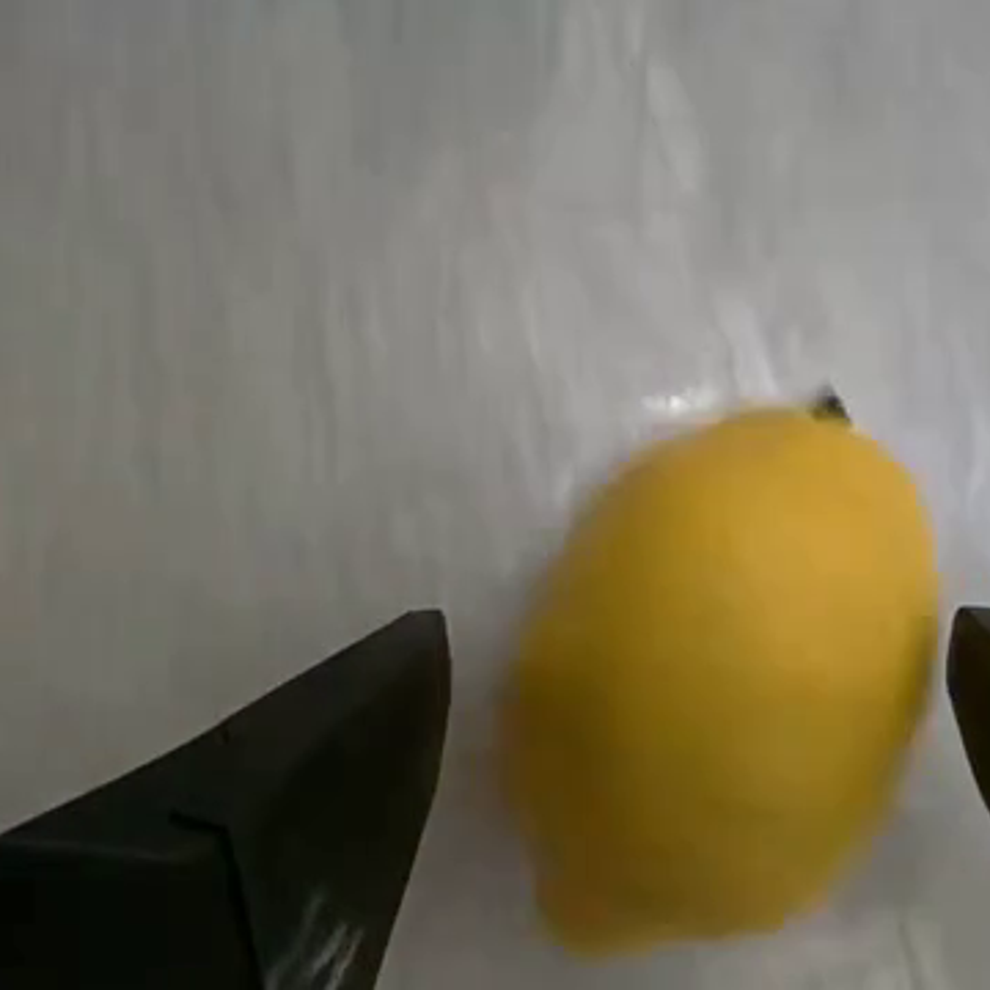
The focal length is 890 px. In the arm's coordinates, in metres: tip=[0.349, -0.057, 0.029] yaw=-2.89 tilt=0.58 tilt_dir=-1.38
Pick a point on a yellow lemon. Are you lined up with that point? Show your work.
Yellow lemon: at (724, 661)
Going straight down, the gripper lands at: (695, 649)
Offset right in the image ≈ 0.004 m
Offset up in the image ≈ -0.002 m
Image right, in the arm's axes = (cos(yaw), sin(yaw)) = (cos(-2.89), sin(-2.89)) = (-0.969, -0.249)
Image up, in the arm's axes = (-sin(yaw), cos(yaw)) = (0.249, -0.969)
Move = offset right · image right + offset up · image up = 0.004 · (-0.969, -0.249) + (-0.002) · (0.249, -0.969) = (-0.004, 0.001) m
New position = tip + move = (0.349, -0.057) + (-0.004, 0.001) = (0.345, -0.056) m
Length of the move = √((-0.004)² + 0.001²) = 0.004 m
Lined up (within 0.02 m)? 0.004 < 0.02, so yes
